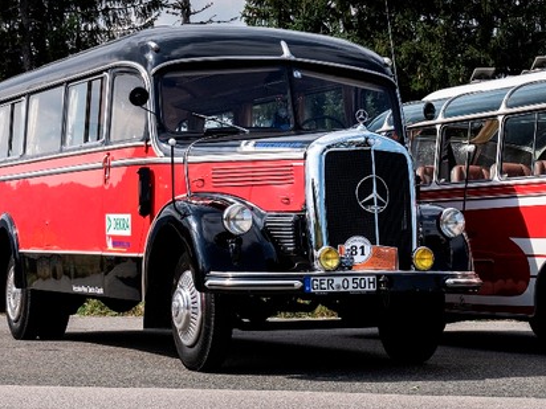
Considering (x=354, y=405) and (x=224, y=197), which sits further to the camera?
(x=224, y=197)

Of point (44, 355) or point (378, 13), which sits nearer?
point (44, 355)

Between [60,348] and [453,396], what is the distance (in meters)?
5.56

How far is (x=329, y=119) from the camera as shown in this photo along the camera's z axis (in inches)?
503

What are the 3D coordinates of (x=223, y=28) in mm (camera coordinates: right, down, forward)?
(-433, -1539, 13060)

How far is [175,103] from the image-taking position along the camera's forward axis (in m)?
12.6

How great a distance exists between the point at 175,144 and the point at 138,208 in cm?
73

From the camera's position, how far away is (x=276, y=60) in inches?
502

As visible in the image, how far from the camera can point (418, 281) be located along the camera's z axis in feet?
37.6

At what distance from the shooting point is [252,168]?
11.8 m

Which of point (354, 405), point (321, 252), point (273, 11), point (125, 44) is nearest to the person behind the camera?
point (354, 405)

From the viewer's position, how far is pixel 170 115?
1258cm

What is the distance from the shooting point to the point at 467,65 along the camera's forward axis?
1486 inches

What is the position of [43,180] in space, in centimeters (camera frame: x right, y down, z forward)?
(-232, -24, 1532)

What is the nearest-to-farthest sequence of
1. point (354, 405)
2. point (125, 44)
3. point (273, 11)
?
point (354, 405) → point (125, 44) → point (273, 11)

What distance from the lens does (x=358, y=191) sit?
11.5 m

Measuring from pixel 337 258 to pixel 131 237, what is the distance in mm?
2386

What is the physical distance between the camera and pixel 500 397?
991cm

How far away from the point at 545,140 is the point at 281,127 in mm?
3022

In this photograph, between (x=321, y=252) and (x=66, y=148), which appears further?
(x=66, y=148)

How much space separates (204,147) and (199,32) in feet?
4.16

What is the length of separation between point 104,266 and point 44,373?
7.03 feet

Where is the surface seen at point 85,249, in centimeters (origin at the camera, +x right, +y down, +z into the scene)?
(-175, 42, 1410)
